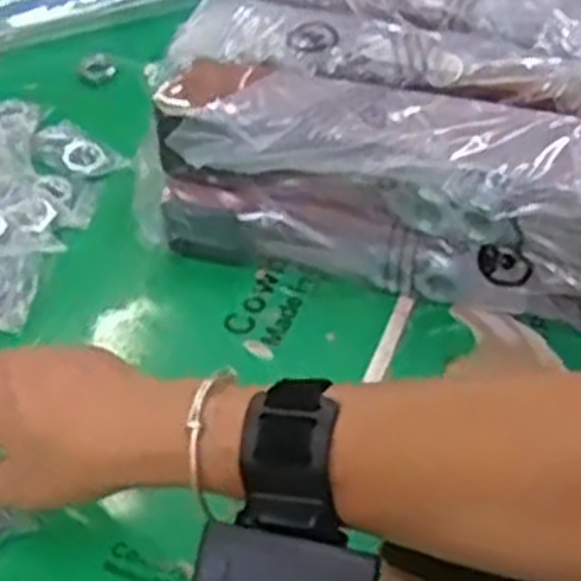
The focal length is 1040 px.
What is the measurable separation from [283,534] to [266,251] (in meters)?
0.270

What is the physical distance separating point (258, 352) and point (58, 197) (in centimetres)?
18.1

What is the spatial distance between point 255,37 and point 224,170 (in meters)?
0.096

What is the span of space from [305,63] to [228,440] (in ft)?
1.030

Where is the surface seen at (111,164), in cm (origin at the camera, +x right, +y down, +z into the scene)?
(-11.9, -8.4, 71.1)

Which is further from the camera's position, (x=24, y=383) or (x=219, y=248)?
(x=219, y=248)

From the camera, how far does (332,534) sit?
0.400 m

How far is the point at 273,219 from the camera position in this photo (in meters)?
0.628

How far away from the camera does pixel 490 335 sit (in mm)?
612

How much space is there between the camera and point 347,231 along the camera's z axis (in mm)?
623

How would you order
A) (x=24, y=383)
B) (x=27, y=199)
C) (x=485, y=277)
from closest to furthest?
(x=24, y=383)
(x=485, y=277)
(x=27, y=199)

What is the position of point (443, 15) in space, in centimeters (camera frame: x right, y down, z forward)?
(10.1, -18.0, 68.3)

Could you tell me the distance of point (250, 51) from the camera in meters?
0.659

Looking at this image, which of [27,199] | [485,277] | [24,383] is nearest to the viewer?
[24,383]

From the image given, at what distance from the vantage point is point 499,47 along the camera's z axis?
2.184 ft

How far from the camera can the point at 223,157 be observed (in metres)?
0.621

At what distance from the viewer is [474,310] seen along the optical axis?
627 millimetres

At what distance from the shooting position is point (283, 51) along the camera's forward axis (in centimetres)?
65.2

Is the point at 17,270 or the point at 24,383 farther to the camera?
the point at 17,270

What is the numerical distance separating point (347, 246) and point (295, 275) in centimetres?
3.9

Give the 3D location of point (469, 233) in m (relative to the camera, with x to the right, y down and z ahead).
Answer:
(0.102, -0.033, 0.592)

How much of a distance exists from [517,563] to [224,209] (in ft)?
1.025

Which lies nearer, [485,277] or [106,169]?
[485,277]
